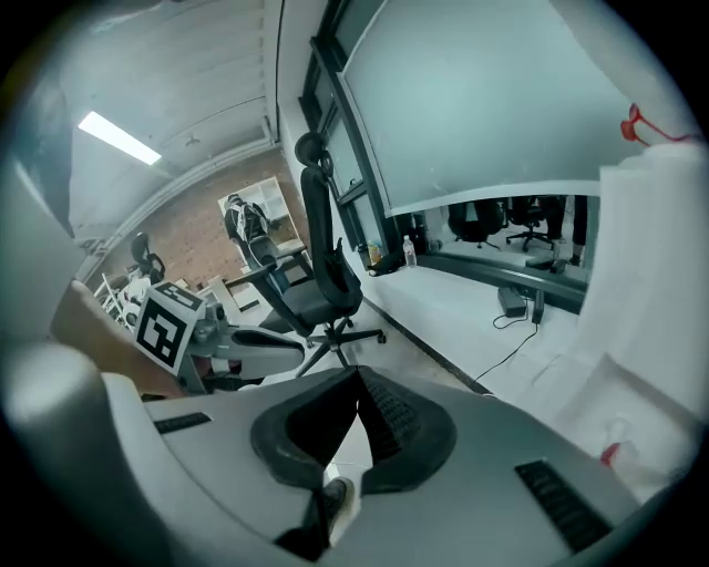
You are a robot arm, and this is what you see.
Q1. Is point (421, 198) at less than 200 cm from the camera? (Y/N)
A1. Y

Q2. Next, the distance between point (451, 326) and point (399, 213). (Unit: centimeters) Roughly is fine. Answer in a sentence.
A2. From point (451, 326) to point (399, 213) it is 91 cm.

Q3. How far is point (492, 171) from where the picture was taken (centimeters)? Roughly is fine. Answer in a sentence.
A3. Point (492, 171) appears at a camera distance of 49 cm.

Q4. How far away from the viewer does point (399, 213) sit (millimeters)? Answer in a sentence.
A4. In this image, the depth of point (399, 213) is roughly 1191 mm.

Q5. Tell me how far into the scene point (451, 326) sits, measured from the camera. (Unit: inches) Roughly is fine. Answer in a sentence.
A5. From the lens, point (451, 326) is about 25 in away.

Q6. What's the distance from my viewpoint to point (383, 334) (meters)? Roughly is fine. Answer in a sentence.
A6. In this image, the depth of point (383, 334) is roughly 1.13 m.

